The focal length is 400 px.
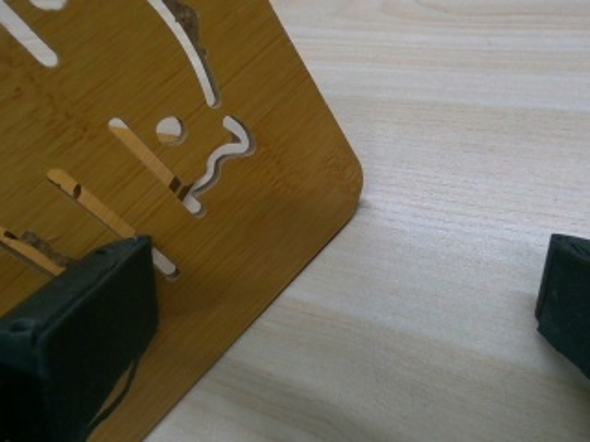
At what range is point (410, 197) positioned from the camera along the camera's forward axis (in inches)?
4.87

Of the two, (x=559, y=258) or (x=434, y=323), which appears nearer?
(x=559, y=258)

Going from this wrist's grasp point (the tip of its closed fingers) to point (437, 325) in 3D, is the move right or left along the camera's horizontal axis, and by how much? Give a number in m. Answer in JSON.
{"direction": "right", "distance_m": 0.024}

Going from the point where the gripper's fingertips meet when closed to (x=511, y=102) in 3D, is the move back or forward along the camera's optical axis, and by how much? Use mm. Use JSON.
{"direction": "forward", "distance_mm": 19}

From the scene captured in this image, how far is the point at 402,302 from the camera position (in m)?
0.108

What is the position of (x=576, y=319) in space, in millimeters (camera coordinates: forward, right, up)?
(74, 53, -19)

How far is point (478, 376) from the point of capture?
3.69 inches

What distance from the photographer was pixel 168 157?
80 mm

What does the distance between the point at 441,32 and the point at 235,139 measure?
11.7 cm

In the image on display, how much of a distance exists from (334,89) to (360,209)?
0.190ft

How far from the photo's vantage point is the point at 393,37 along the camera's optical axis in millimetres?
164

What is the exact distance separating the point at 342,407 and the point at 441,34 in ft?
0.467

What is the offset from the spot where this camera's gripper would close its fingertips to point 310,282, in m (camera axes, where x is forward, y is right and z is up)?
(0.007, -0.008, -0.012)

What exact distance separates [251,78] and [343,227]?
58mm

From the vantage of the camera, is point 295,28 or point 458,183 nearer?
point 458,183

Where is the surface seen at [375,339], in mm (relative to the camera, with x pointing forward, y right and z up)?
(105, 21, -31)

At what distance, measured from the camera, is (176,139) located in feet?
0.267

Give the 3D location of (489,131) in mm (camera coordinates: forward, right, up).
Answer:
(127, 63, 29)

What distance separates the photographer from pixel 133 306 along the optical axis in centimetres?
7.5

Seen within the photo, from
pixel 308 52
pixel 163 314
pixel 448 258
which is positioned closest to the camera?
pixel 163 314

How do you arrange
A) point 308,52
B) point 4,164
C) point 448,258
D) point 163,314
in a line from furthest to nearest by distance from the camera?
point 308,52 > point 448,258 > point 163,314 > point 4,164

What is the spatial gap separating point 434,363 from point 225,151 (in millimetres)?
71

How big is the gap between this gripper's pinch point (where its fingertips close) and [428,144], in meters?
0.049

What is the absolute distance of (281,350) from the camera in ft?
0.364

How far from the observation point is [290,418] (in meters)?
0.102

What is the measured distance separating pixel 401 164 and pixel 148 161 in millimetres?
83
